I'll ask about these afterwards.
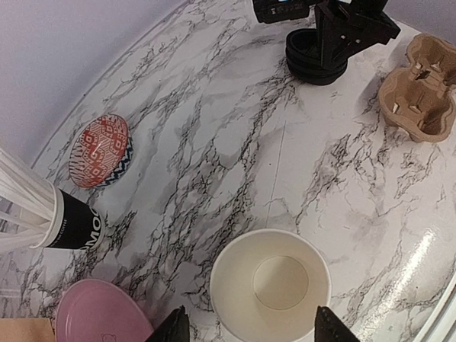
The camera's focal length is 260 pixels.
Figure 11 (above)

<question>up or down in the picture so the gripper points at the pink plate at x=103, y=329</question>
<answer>Camera frame says down.</answer>
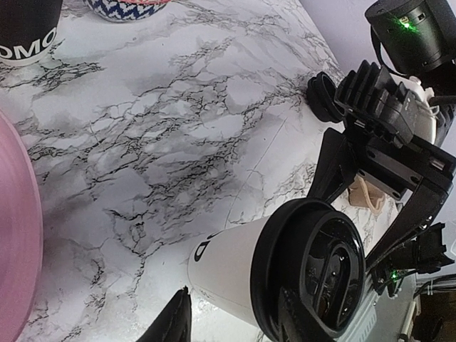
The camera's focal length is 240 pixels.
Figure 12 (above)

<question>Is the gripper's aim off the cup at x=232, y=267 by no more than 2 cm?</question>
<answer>yes</answer>
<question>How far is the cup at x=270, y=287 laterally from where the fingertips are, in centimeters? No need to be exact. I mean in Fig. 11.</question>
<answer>Roughly 2 cm to the right for the cup at x=270, y=287.</answer>
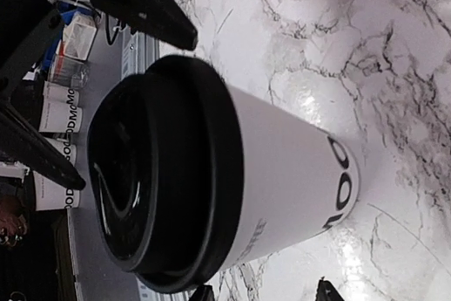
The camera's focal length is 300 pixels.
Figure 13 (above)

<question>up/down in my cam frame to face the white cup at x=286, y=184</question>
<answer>Up, toward the white cup at x=286, y=184.</answer>
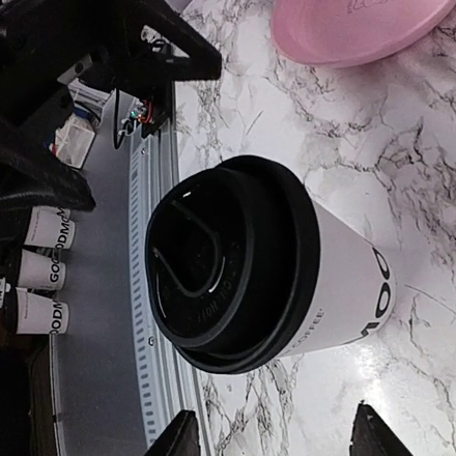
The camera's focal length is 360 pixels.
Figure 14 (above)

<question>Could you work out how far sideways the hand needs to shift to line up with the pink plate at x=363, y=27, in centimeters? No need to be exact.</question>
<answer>It's 8 cm to the right.</answer>
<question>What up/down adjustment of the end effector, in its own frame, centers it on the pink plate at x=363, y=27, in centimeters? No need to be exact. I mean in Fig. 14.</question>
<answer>Shift 14 cm up to line up.</answer>
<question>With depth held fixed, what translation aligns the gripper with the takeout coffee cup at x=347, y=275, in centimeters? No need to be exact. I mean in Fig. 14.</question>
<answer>You'd go 3 cm to the right and 1 cm up.</answer>
